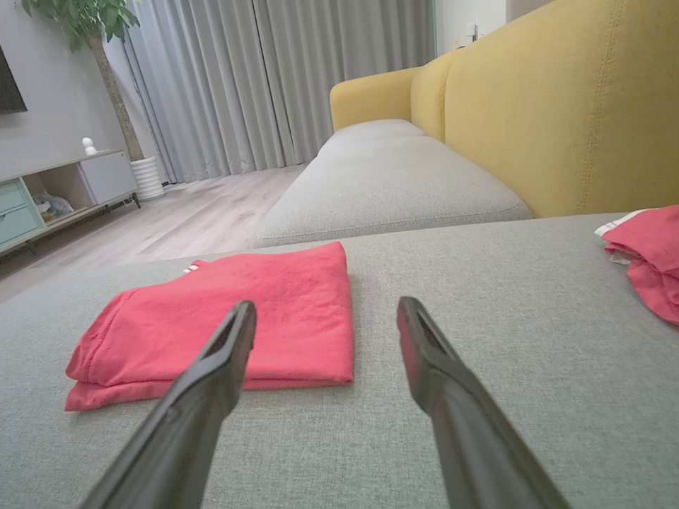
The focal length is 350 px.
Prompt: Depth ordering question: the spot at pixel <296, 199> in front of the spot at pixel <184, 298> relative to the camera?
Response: no

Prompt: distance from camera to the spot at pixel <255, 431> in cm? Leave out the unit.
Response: 20.5

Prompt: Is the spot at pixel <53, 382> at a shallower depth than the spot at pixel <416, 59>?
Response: yes

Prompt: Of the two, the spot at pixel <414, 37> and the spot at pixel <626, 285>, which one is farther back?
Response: spot at pixel <414, 37>

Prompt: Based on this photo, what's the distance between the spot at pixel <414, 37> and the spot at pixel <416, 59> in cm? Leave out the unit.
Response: 17.9

